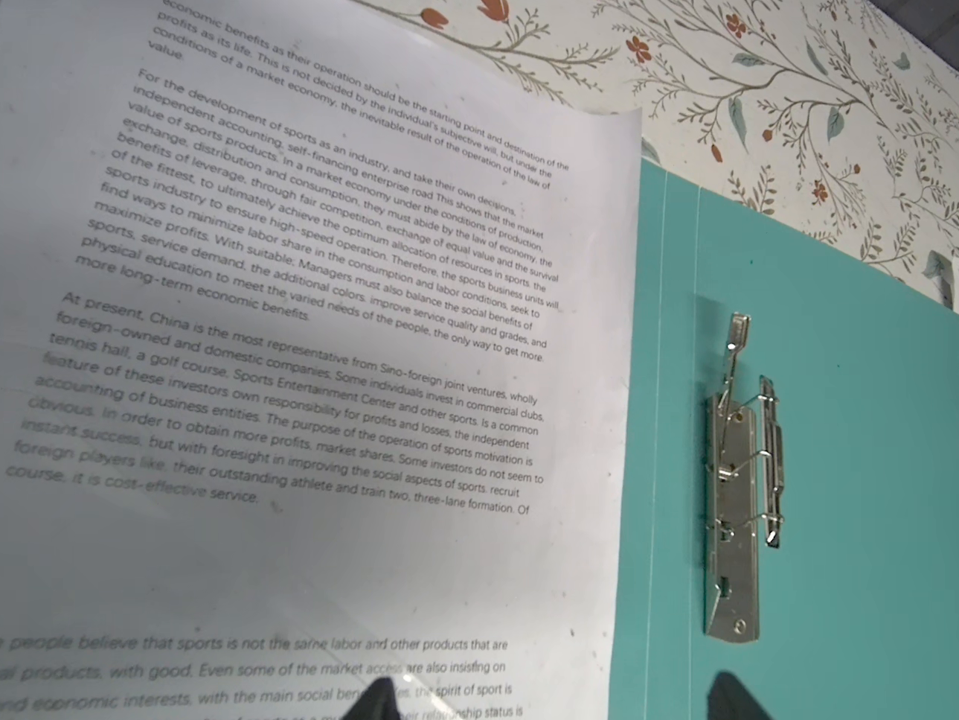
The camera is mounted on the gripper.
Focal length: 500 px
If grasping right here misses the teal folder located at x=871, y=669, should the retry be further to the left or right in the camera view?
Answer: Right.
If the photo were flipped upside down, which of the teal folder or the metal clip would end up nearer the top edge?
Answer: The teal folder.
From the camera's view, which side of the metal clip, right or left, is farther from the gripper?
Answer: Right.
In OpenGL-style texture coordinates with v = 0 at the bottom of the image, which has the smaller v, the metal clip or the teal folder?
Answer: The teal folder.
